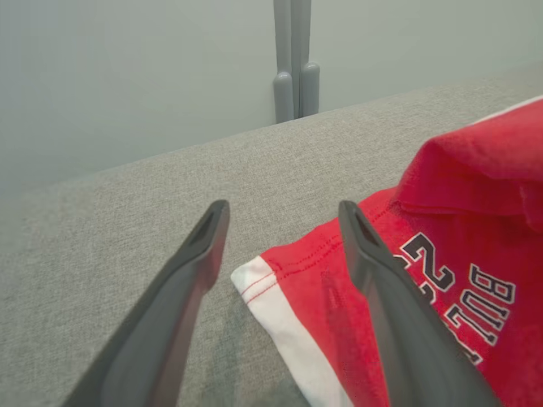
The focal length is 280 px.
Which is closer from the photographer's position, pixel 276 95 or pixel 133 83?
pixel 133 83

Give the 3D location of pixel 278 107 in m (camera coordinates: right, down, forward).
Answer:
(0.015, -0.186, 0.530)

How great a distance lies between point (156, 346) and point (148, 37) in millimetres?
448

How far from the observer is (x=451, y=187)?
0.436ft

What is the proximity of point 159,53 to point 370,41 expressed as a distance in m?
0.40

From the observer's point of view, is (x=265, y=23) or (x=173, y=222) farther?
(x=265, y=23)

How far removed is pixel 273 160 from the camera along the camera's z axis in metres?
0.20

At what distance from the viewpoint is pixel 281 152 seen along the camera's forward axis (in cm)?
20.4

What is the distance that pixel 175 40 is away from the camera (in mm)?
401

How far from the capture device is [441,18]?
528 millimetres

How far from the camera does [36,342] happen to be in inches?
5.43

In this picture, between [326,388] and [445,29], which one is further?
[445,29]

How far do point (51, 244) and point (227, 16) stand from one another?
391 mm

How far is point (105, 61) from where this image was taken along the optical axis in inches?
15.20

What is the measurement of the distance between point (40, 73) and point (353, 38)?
20.29 inches

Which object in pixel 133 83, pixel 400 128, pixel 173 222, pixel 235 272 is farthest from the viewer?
pixel 133 83

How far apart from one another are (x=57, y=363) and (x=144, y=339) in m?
0.11

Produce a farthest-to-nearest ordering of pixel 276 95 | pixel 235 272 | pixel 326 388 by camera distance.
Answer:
pixel 276 95 > pixel 235 272 > pixel 326 388

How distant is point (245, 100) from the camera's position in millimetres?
515

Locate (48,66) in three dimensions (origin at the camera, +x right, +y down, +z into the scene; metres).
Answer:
(-0.304, -0.187, 0.362)

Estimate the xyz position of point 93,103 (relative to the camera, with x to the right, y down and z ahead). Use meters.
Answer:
(-0.277, -0.157, 0.422)

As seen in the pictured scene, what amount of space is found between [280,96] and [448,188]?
0.43m

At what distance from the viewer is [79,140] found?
45.8cm
